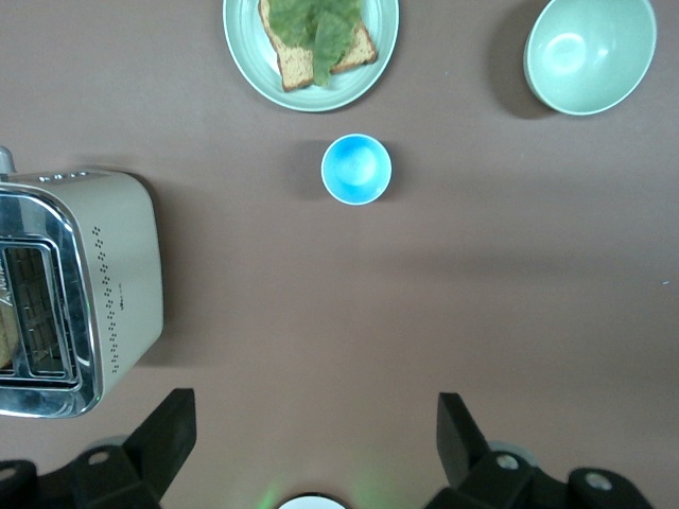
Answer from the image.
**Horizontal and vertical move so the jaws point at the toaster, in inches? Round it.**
left 10 and up 1

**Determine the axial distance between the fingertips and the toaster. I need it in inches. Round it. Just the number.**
9

